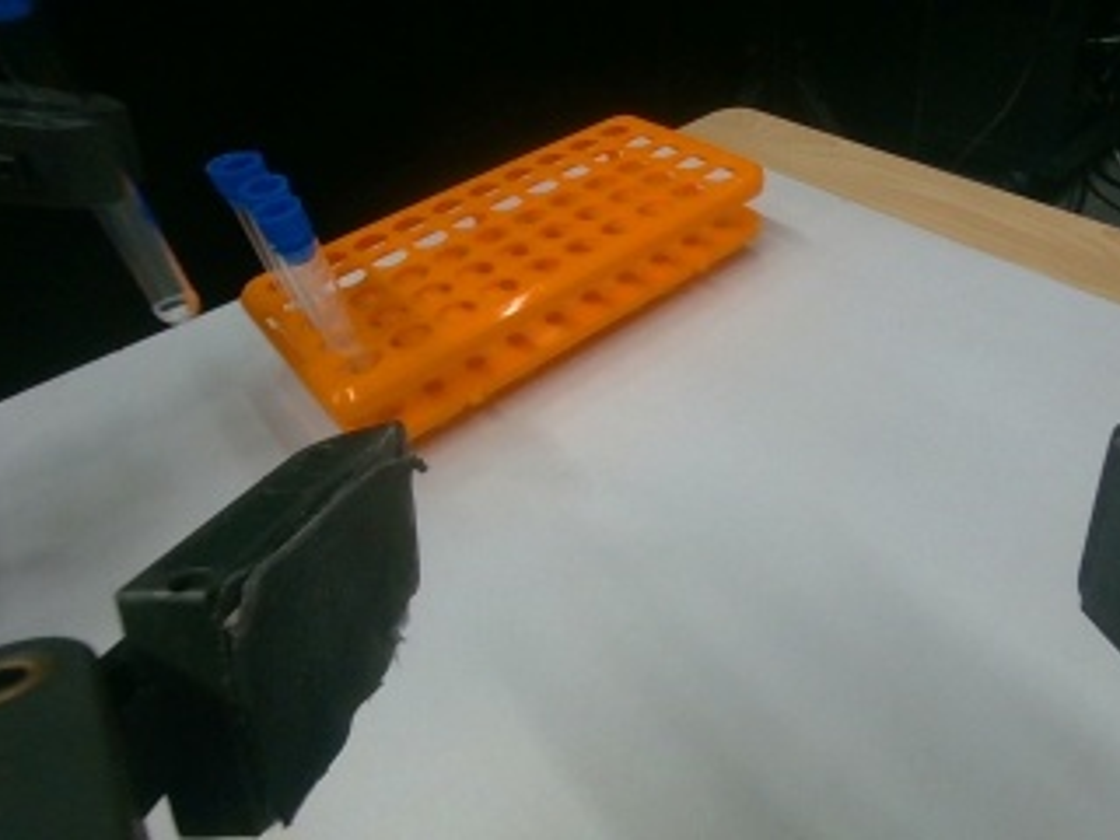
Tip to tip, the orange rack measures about 0.24 m.
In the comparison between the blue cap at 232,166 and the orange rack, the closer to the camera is the blue cap.
